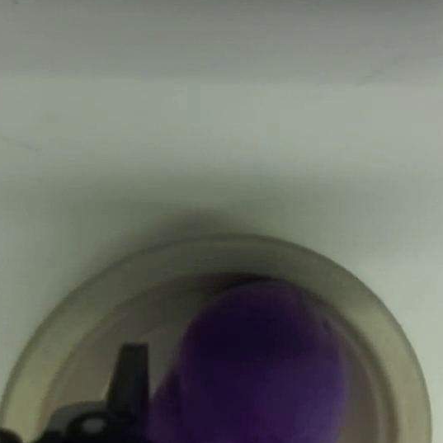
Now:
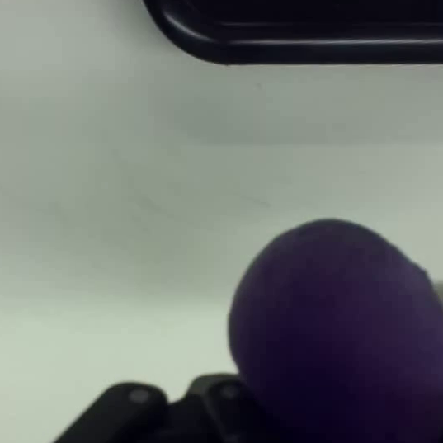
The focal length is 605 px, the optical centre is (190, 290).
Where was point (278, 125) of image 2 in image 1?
[37, 47]
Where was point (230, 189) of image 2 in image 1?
out of view
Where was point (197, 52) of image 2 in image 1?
out of view
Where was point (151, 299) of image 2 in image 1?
out of view
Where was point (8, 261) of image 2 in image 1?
out of view
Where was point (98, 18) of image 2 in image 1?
out of view
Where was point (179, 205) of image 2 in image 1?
out of view
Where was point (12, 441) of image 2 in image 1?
out of view
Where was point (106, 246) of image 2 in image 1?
out of view
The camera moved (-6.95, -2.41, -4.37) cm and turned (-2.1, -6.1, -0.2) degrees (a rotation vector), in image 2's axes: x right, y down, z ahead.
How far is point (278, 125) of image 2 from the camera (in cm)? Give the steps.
Same point in image 1: (37, 47)
Lens distortion: small
With the camera's turn undone = (37, 47) rotated by (2.1, 6.1, 0.2) degrees = (103, 26)
Disparity in x = 103 − 278 = -175 px
Pixels from centre = 103 − 190 = -87 px
Depth = (focal length × move right − pixels from centre × move ahead) ÷ disparity = (605 × (-6.95) − (-87) × (-4.37)) ÷ (-175) = (-4204.75 − 380.19) ÷ (-175) = -4584.94 ÷ (-175) = 26.2 cm
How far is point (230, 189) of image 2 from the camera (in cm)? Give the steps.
Same point in image 1: out of view, so can't triangulate
Depth ≈ 26.8 cm
